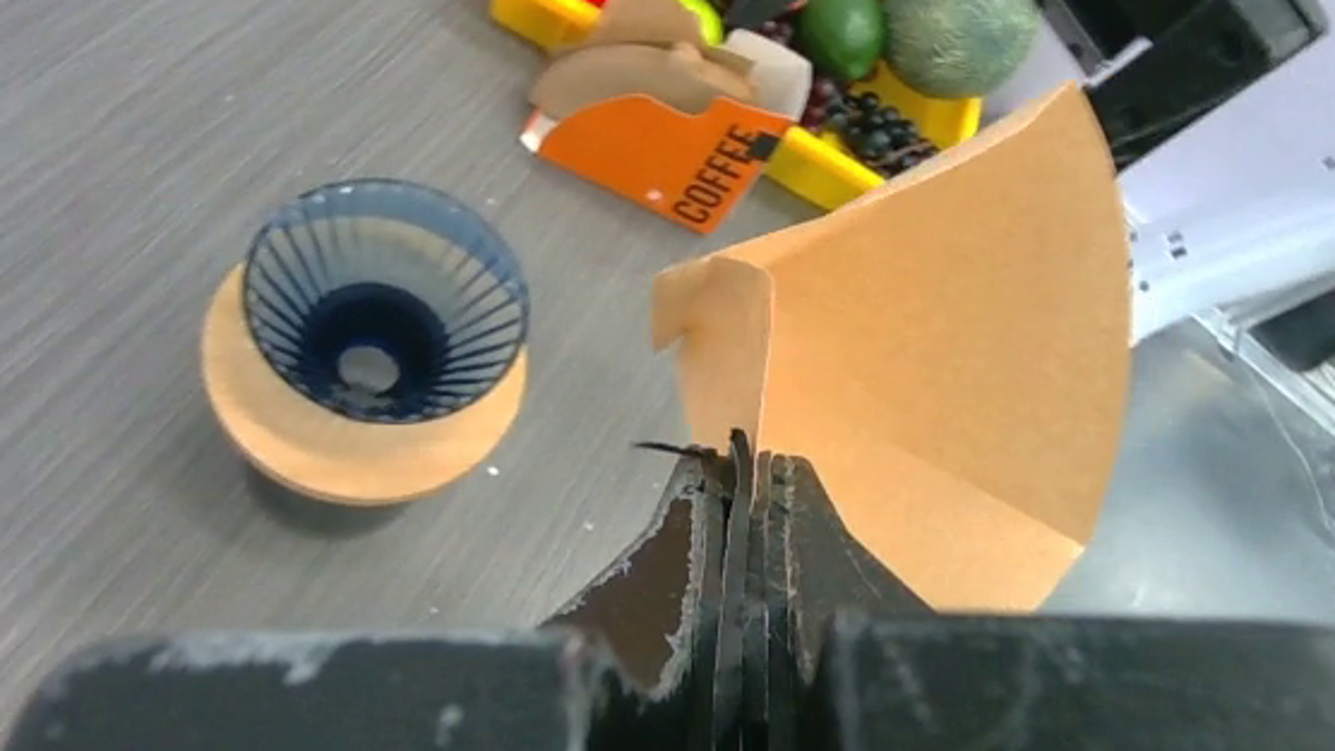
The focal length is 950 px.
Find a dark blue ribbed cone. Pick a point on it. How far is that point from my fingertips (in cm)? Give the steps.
Where the fingertips would meet: at (749, 468), depth ≈ 14.9 cm
Dark blue ribbed cone: at (387, 298), depth ≈ 38.2 cm
Ahead = object depth − fingertip depth = 38.2 − 14.9 = 23.3 cm
Right of the fingertips ≈ -15.2 cm
Down from the fingertips ≈ -4.0 cm
Total distance = √(ahead² + right² + down²) = √(23.3² + (-15.2)² + (-4.0)²) = 28.1 cm
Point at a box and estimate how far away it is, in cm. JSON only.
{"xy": [812, 166], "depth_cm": 67.0}
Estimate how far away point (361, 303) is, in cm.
37.9
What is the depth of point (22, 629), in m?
0.40
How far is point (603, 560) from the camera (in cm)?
53.1
